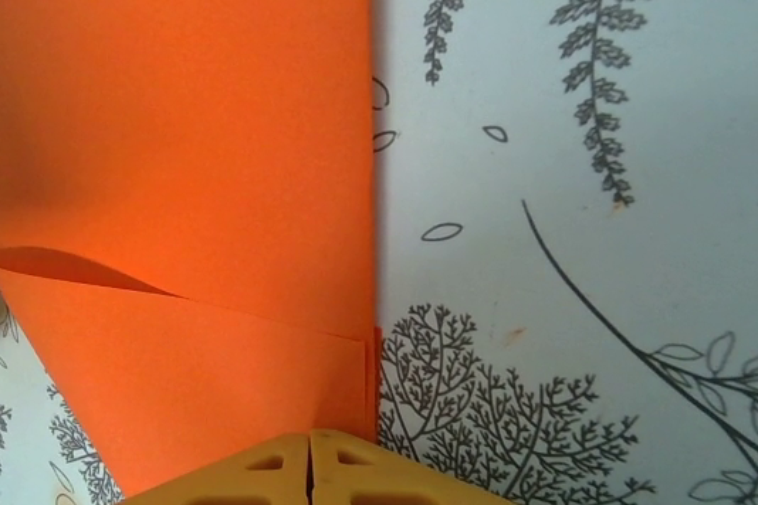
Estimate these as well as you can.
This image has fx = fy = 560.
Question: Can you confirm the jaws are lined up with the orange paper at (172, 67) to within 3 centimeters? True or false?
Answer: False.

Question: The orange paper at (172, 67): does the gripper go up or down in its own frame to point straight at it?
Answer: Up.

